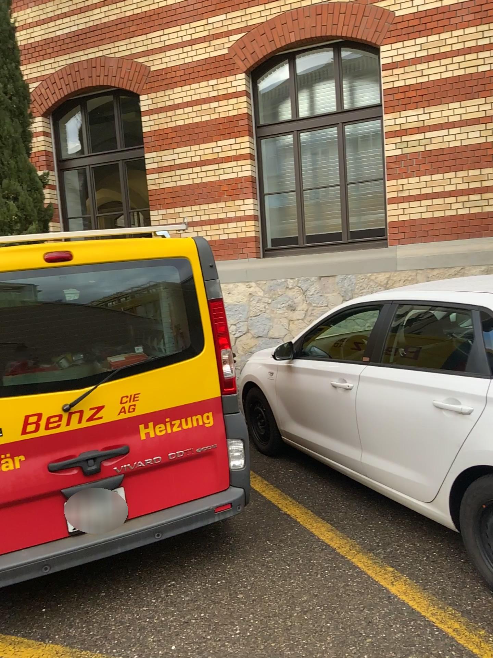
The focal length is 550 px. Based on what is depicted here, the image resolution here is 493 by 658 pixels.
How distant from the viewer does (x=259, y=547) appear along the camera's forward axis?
321cm

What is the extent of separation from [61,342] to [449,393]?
196 cm

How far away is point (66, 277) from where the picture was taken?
108 inches

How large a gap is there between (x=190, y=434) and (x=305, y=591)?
3.23ft

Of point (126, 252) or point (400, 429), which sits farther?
point (400, 429)

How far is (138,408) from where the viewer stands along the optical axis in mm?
2885

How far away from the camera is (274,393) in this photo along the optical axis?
14.5ft

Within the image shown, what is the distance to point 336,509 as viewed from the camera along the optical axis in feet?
11.9

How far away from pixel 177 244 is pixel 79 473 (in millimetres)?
1306

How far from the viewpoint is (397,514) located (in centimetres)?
344

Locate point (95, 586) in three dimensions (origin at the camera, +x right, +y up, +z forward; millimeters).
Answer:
(-814, -1429, 2961)

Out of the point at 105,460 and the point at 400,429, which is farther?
the point at 400,429

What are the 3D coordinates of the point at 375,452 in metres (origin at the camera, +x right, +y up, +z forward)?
(0.79, -0.80, 3.36)

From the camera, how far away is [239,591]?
2.79 meters

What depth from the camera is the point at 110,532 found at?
278 cm

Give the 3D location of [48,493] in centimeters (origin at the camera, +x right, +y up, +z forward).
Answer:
(-97, -85, 271)

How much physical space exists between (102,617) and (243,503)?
1.22 meters

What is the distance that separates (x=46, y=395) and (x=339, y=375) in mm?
1851

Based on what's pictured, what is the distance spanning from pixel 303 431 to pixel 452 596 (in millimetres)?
1730

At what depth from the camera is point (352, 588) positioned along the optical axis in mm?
2723
